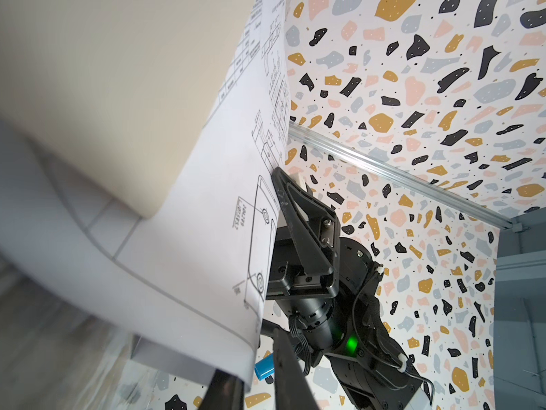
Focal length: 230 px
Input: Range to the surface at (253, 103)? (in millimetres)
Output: Somewhere near 149 mm.
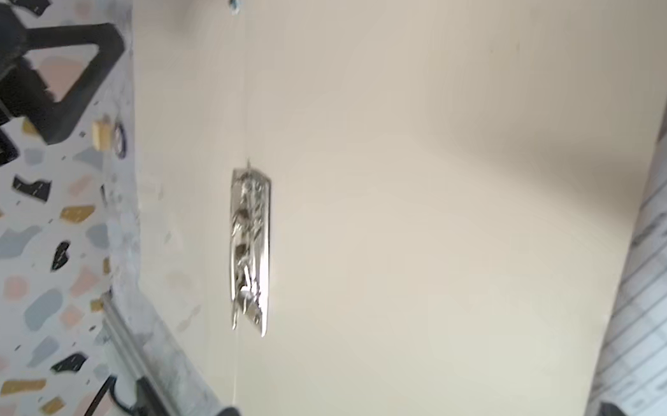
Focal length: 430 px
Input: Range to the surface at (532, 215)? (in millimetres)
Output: Somewhere near 134 mm.
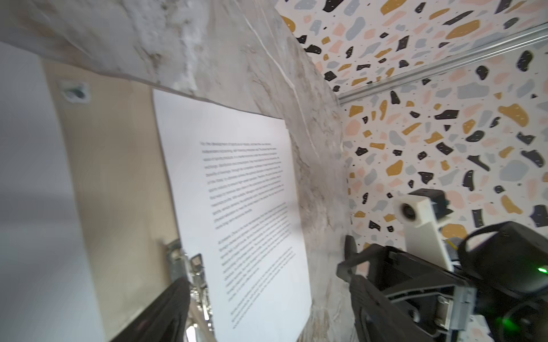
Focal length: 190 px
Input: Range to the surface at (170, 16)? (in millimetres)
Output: Somewhere near 160 mm.
